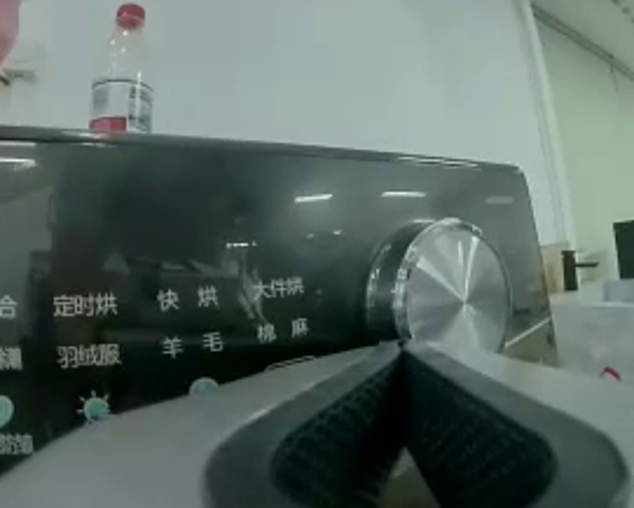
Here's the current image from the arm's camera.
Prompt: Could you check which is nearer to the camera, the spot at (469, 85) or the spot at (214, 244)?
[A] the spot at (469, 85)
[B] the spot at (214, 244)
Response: [B] the spot at (214, 244)

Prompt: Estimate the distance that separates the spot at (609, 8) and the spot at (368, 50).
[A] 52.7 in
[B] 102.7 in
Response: [B] 102.7 in

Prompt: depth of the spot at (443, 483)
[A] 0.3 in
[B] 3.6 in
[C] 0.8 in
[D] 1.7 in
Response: [B] 3.6 in

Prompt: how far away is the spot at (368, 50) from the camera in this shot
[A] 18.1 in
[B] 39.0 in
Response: [B] 39.0 in

